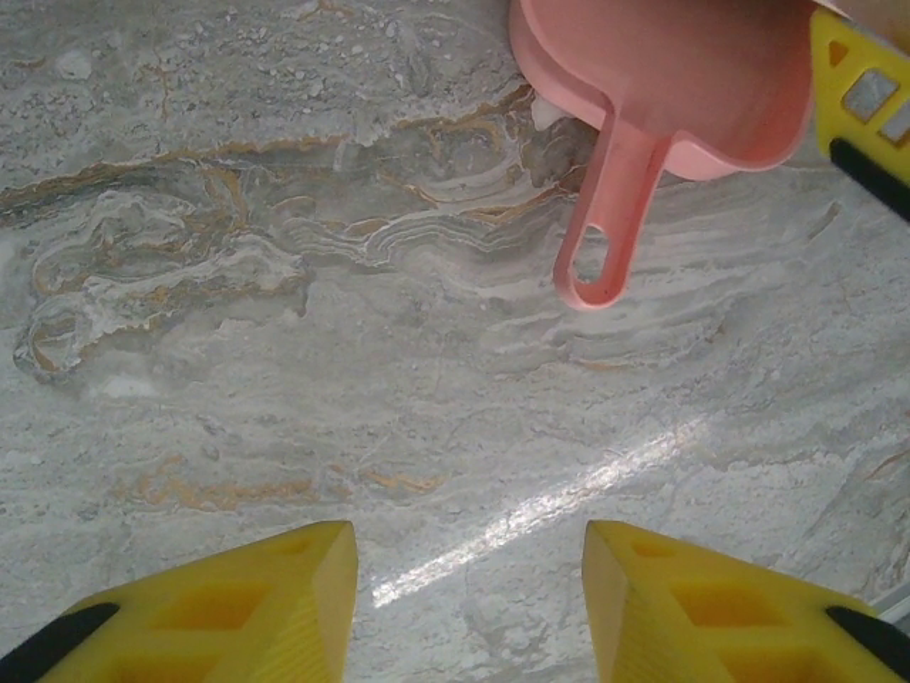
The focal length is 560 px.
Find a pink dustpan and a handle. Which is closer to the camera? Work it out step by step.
Pink dustpan: pixel (693, 88), depth ≈ 25.0 cm
Handle: pixel (630, 157), depth ≈ 21.6 cm
Comparison: 21.6 < 25.0
Closer: handle
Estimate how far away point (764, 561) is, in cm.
27.3
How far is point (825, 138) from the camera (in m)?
0.146
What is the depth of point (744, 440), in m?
0.266
